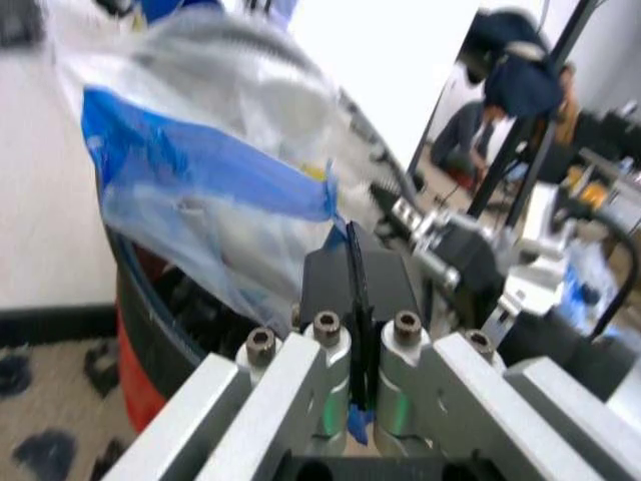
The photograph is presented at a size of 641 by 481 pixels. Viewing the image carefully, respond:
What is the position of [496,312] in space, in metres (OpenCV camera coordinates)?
(0.119, 0.034, 0.217)

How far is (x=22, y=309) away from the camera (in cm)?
43.9

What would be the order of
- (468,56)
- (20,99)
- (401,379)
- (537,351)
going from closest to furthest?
(401,379), (537,351), (20,99), (468,56)

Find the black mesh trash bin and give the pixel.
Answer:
(150,321)

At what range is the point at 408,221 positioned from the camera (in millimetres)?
267

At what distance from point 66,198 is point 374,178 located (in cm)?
38.5

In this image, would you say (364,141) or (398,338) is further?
(364,141)

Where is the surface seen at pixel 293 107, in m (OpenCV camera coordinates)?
(-0.019, -0.081, 0.257)

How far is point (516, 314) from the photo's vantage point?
0.208 metres

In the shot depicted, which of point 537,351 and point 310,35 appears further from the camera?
point 310,35

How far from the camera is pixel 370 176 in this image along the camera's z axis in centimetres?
29.8

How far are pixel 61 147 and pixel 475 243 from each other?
1.471ft

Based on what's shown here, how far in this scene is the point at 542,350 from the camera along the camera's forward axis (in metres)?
0.201

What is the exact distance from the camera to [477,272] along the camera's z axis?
22.4 centimetres

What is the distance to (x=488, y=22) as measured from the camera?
99.4 centimetres

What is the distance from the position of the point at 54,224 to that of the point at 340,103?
1.274 ft

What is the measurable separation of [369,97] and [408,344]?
1.842ft

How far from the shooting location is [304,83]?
0.828ft
